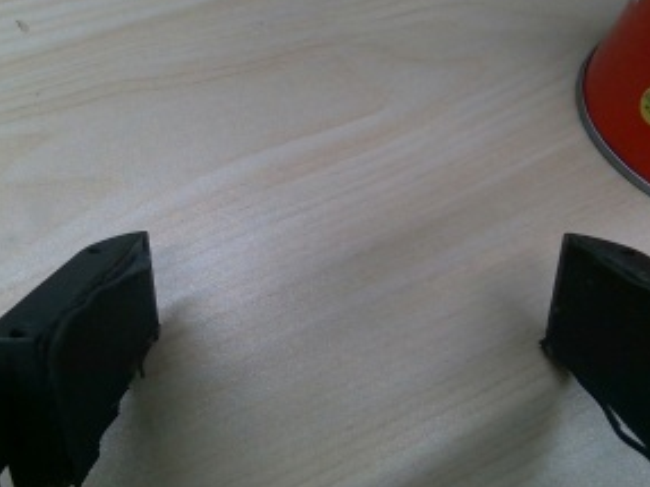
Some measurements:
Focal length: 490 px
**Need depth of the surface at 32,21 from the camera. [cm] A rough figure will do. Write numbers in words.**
fourteen centimetres

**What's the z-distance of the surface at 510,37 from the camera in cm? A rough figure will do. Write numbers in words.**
fourteen centimetres

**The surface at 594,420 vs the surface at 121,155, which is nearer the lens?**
the surface at 594,420

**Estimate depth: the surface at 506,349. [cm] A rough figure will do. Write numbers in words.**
ten centimetres

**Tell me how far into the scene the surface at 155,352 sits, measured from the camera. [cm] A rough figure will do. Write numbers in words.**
ten centimetres

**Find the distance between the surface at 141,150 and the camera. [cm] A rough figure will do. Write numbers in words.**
twelve centimetres

